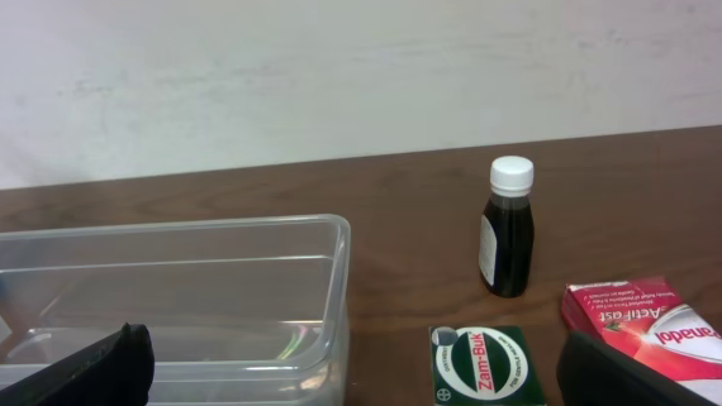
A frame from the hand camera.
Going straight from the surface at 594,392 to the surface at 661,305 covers 24.4 cm.
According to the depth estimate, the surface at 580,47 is 53.3 cm from the camera.
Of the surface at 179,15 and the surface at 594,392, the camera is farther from the surface at 179,15.
